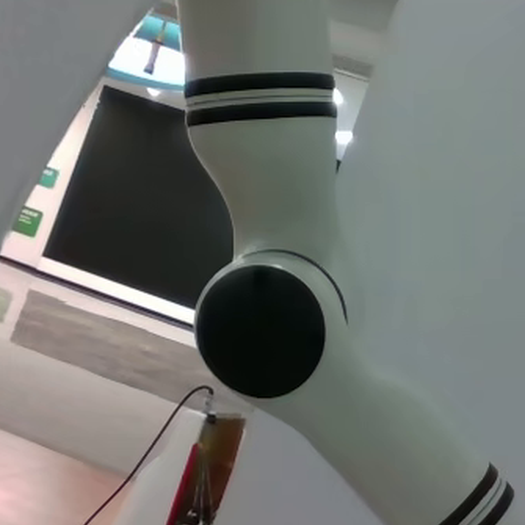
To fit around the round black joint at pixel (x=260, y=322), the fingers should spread 0.051 m.
